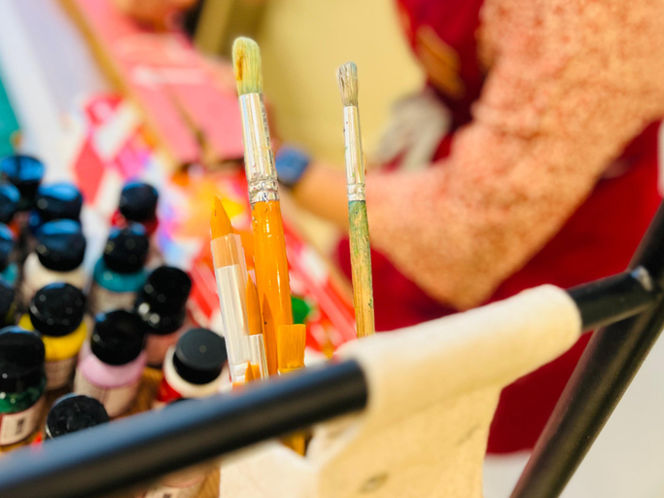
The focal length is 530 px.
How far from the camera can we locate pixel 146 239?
1.47ft

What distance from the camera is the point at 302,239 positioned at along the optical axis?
69 cm

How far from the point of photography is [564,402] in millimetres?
266

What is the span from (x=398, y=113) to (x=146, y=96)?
33 cm

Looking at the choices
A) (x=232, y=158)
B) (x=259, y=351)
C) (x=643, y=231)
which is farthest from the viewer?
(x=232, y=158)

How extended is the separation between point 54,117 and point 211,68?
0.25m

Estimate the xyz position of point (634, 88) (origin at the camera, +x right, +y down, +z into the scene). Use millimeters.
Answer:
(228, -121, 401)

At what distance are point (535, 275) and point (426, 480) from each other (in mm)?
397

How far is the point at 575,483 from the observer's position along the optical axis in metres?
0.77

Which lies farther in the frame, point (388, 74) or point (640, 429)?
point (388, 74)

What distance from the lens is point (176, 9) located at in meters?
0.91

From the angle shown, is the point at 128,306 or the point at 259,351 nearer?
the point at 259,351

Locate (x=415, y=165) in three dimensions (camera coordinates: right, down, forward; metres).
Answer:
(0.10, -0.10, 0.62)

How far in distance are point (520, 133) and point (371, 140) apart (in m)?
0.76

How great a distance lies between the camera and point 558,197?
1.41ft

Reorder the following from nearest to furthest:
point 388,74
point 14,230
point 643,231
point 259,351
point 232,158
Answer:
1. point 259,351
2. point 14,230
3. point 643,231
4. point 232,158
5. point 388,74

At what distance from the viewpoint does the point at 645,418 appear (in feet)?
2.26

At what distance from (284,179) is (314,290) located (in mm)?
137

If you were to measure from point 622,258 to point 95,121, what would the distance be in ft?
2.19

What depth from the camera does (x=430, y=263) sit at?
0.50 metres

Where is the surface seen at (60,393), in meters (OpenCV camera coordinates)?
(-0.21, 0.11, 0.40)

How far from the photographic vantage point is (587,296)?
208 millimetres
